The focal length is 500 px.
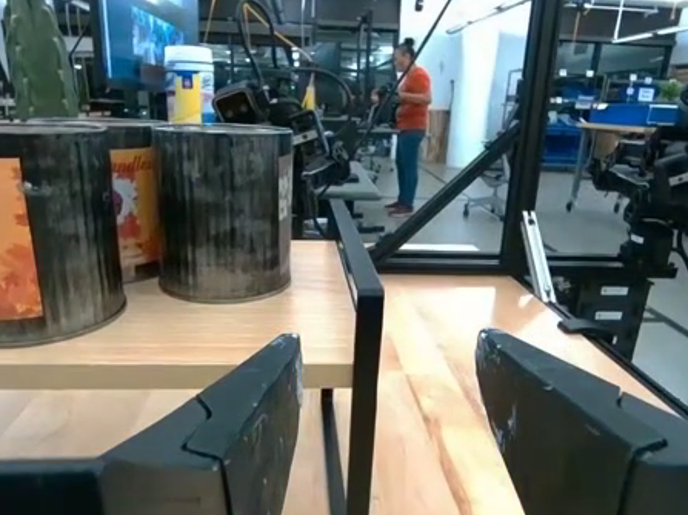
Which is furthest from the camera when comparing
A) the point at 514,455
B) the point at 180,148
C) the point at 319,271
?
the point at 319,271

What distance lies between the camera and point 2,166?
0.606ft

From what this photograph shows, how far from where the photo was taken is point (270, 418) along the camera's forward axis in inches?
3.07

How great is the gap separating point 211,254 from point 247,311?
0.034 m

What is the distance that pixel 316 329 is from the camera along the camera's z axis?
0.760 ft

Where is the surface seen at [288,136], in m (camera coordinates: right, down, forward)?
(-0.030, -0.064, 0.264)

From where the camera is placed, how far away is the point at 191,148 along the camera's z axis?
0.238 meters

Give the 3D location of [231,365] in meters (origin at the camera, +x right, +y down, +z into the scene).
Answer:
(-0.045, 0.043, 0.198)

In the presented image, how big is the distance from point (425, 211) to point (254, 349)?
585mm

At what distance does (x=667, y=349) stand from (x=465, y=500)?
2.607m

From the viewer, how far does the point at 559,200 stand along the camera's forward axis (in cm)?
508.4

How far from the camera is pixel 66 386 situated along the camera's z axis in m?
0.194

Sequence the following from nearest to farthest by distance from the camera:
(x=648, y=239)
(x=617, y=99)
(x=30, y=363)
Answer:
(x=30, y=363)
(x=648, y=239)
(x=617, y=99)

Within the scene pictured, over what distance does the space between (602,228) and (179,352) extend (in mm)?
4470

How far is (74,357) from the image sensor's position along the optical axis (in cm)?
19.6

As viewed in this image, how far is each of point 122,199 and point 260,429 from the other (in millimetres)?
232

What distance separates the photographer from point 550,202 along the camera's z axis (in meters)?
5.012

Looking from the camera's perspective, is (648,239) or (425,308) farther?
(648,239)

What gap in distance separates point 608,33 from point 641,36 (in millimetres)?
303

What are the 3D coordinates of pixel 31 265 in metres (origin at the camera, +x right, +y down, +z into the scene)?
(-0.126, 0.003, 0.198)

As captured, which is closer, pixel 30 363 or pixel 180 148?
pixel 30 363

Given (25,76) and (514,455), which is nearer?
(514,455)

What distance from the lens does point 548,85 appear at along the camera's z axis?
0.712 metres
